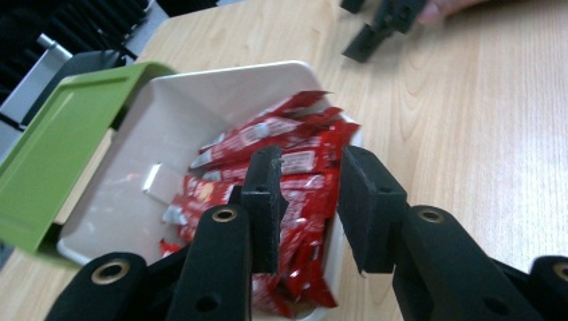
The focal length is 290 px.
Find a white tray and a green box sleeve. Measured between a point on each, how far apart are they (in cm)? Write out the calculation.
White tray: at (166, 121), depth ≈ 23.6 cm
Green box sleeve: at (52, 161), depth ≈ 20.5 cm
Offset across the image ≈ 7.6 cm
Depth offset = 23.6 - 20.5 = 3.1 cm
Straight-line distance = √(offset across the image² + depth offset²) = √(7.6² + 3.1²) = 8.2 cm
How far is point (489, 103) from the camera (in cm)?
22.3
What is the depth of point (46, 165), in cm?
20.7
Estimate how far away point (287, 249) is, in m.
0.144
